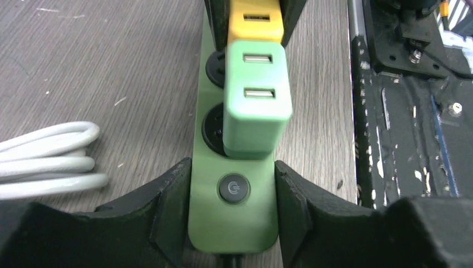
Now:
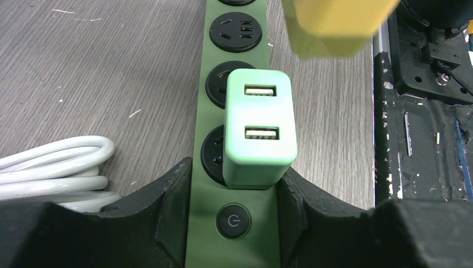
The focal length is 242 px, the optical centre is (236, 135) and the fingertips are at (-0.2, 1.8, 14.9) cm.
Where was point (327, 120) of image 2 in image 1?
[306, 99]
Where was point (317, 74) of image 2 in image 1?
[296, 58]
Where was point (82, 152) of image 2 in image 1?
[68, 136]
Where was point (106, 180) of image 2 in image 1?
[93, 162]
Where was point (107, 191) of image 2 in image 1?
[94, 173]
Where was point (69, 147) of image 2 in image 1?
[55, 134]
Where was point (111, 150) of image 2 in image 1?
[97, 132]
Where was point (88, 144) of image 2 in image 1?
[74, 130]
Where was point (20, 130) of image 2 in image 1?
[8, 121]
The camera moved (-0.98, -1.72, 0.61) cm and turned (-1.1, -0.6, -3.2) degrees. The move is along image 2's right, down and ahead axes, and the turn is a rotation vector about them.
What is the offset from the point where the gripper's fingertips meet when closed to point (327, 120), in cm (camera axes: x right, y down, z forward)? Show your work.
In image 1: (306, 99)
Lens distortion: small
With the camera's turn undone = (306, 99) rotated by (1.1, 0.6, 3.2) degrees = (311, 98)
Parallax in y = 98 - 120 = -22 px
Pixels from centre = 98 - 135 = -37 px
Depth = (focal length * move down - pixels from centre * move ahead) / parallax = (242 * (-1.72) - (-37) * 0.61) / (-22) = (-416.24 - (-22.57)) / (-22) = -393.67 / (-22) = 17.9 cm
Right of the camera = (x - centre x) * depth / focal length = (327 - 236) * 17.9 / 242 = 6.7 cm
Down from the camera = (y - centre y) * depth / focal length = (120 - 135) * 17.9 / 242 = -1.1 cm
Offset = (right, down, depth) - fingertips = (6.7, -1.1, 17.9) - (-0.2, 1.8, 14.9) = (6.9, -2.9, 3.0) cm
Between the fingers? no
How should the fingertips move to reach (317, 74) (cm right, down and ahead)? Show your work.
In image 1: (296, 58)
Lens distortion: small
With the camera's turn undone = (296, 58) rotated by (1.1, 0.6, 3.2) degrees = (303, 56)
Parallax in y = 56 - 74 = -18 px
Pixels from centre = 56 - 135 = -79 px
Depth = (focal length * move down - pixels from centre * move ahead) / parallax = (242 * (-1.72) - (-79) * 0.61) / (-18) = (-416.24 - (-48.19)) / (-18) = -368.05 / (-18) = 20.4 cm
Right of the camera = (x - centre x) * depth / focal length = (317 - 236) * 20.4 / 242 = 6.8 cm
Down from the camera = (y - centre y) * depth / focal length = (74 - 135) * 20.4 / 242 = -5.1 cm
Offset = (right, down, depth) - fingertips = (6.8, -5.1, 20.4) - (-0.2, 1.8, 14.9) = (7.0, -6.9, 5.5) cm
Between the fingers? no
